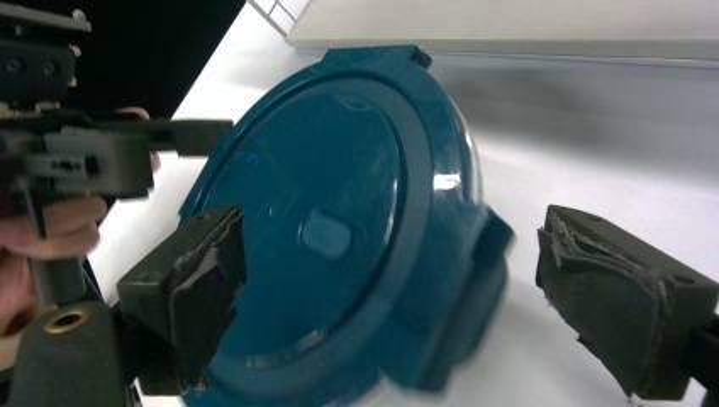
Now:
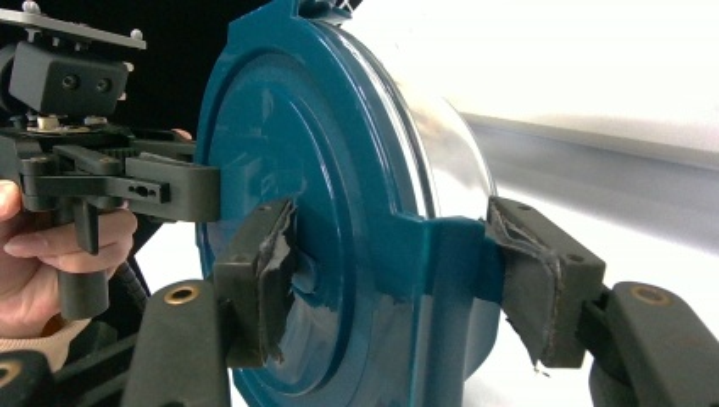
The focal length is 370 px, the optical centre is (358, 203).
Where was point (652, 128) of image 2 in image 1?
[603, 20]
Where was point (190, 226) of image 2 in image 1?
[133, 209]
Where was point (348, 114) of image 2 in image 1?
moved
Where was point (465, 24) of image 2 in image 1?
out of view
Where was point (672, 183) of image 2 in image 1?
[630, 90]
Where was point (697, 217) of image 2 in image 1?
[659, 129]
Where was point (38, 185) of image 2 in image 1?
out of view
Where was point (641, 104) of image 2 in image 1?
out of view
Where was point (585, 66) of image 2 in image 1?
out of view
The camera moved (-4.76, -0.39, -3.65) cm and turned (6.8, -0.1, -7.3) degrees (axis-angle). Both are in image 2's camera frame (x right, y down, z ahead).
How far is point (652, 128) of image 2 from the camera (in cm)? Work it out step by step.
In image 1: (603, 20)
Lens distortion: small
With the camera's turn undone = (603, 20) rotated by (-6.8, 0.1, 7.3) degrees = (611, 102)
Parallax in x = 611 - 652 = -41 px
Pixels from centre = 611 - 358 = 253 px
Depth = (focal length × move right - pixels from centre × move ahead) / parallax = (370 × (-4.76) - 253 × (-3.65)) / (-41) = (-1761.2 - (-923.45)) / (-41) = -837.75 / (-41) = 20.4 cm
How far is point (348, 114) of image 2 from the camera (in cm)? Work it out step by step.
In image 1: it moved, so can't triangulate
Depth ≈ 7.9 cm
